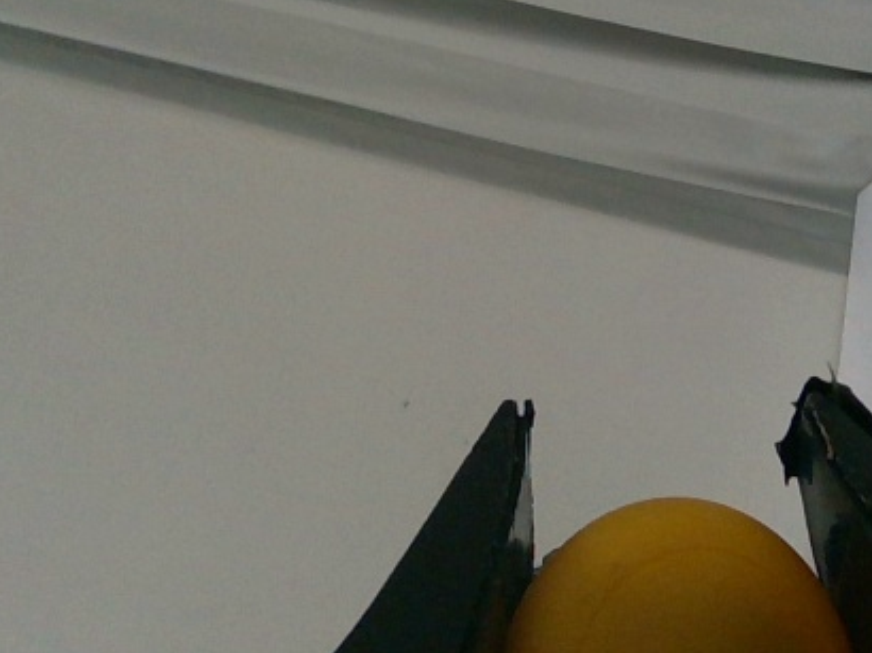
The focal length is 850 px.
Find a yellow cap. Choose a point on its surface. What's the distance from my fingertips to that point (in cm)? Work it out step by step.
Where the fingertips would meet: at (625, 415), depth ≈ 10.0 cm
Yellow cap: at (679, 620), depth ≈ 7.7 cm
Ahead = object depth - fingertip depth = 7.7 - 10.0 = -2.3 cm
Right of the fingertips ≈ 0.3 cm
Down from the fingertips ≈ 1.3 cm
Straight-line distance = sqrt(ahead^2 + right^2 + down^2) = sqrt((-2.3)^2 + 0.3^2 + 1.3^2) = 2.7 cm
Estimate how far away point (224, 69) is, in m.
0.874
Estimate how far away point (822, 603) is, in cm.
8.3
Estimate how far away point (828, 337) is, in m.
0.895
